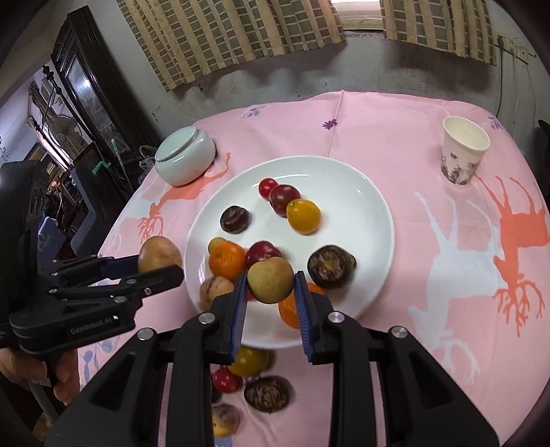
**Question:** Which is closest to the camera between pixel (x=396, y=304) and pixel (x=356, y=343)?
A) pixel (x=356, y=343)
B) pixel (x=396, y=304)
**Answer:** A

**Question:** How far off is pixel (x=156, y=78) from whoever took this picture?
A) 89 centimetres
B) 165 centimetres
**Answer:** A

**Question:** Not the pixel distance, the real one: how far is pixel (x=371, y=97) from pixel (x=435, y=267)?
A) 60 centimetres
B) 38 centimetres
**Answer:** B

